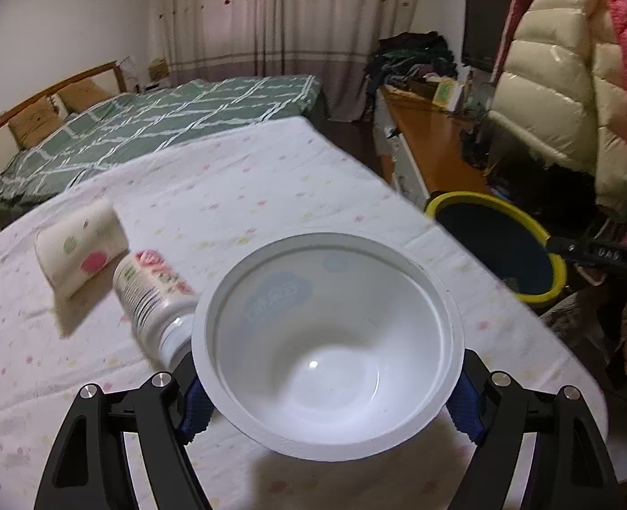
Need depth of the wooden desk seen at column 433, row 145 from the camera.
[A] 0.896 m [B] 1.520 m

[A] 0.896 m

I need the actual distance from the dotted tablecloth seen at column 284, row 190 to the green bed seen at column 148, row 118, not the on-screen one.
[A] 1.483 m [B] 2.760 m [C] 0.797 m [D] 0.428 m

[A] 1.483 m

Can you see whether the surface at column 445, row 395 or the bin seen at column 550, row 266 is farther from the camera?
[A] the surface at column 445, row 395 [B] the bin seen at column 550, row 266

[B] the bin seen at column 550, row 266

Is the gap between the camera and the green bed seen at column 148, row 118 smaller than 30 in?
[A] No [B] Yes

[A] No

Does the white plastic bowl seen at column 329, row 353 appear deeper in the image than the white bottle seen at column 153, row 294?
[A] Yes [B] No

[B] No

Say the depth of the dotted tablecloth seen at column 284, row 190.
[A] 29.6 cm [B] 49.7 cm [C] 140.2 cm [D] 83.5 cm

[A] 29.6 cm

